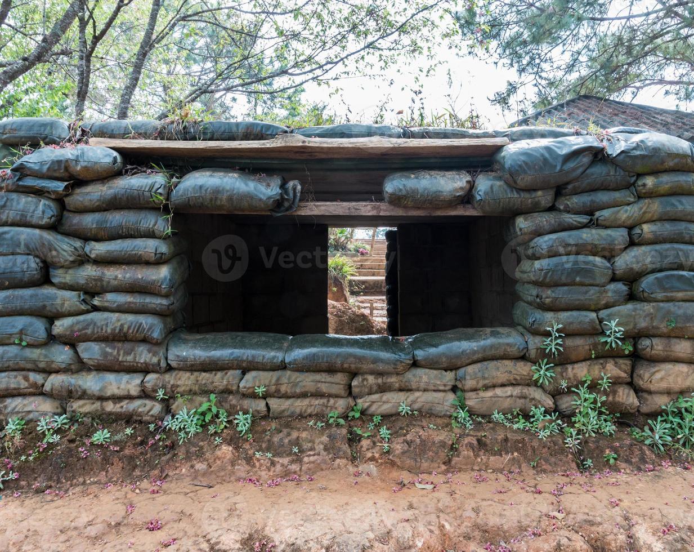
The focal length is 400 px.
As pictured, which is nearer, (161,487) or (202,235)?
(161,487)

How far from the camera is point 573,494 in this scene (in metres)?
2.30

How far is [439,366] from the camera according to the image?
2822 millimetres

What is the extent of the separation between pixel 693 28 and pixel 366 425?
6.61m

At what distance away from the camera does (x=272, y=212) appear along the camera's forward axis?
290 centimetres

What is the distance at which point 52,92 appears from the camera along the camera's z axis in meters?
6.91

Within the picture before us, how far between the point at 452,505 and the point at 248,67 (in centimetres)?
807

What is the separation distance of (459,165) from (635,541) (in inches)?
99.8

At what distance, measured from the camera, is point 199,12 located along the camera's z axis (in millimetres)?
6379

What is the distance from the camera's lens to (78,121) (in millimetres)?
3002

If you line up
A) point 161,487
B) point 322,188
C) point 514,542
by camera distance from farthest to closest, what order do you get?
1. point 322,188
2. point 161,487
3. point 514,542

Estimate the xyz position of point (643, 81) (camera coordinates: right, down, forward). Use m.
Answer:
(4.59, -3.01, 6.13)

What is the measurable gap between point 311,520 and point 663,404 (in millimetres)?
2496

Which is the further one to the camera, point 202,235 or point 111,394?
point 202,235

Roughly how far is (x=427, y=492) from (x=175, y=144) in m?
2.80

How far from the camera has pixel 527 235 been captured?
2.84 metres

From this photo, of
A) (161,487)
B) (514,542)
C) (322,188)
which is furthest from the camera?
(322,188)

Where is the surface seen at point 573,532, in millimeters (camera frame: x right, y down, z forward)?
(1173, 1326, 2047)

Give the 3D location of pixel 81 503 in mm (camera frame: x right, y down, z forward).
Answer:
(-1540, 1317, 2295)

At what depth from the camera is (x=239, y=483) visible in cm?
247

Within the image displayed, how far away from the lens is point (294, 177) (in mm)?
3391

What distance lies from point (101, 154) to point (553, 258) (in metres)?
3.21
